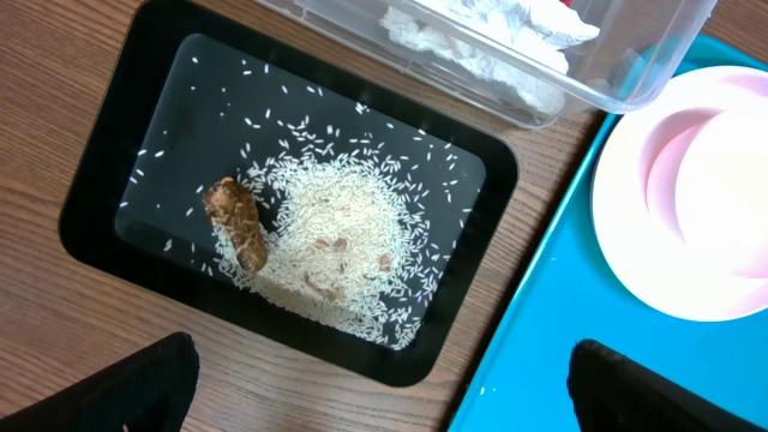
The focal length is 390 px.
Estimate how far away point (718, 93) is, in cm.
28.1
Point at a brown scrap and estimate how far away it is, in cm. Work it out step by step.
Position in the image: (228, 199)
Edges: (216, 183), (264, 264)
Span in the image = sqrt((264 - 216)^2 + (264 - 183)^2) = 94 px
Real span: about 6.6 cm
Depth = focal length * real span / span in the image = 390 * 6.6 / 94 = 27.4 cm
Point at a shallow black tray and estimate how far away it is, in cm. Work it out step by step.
Position in the image: (169, 19)
Edges: (99, 117), (476, 270)
Span in the image = sqrt((476 - 99)^2 + (270 - 117)^2) = 407 px
Real span: about 27.3 cm
Depth = focal length * real span / span in the image = 390 * 27.3 / 407 = 26.2 cm
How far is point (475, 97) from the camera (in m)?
0.288
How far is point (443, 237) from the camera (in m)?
0.300
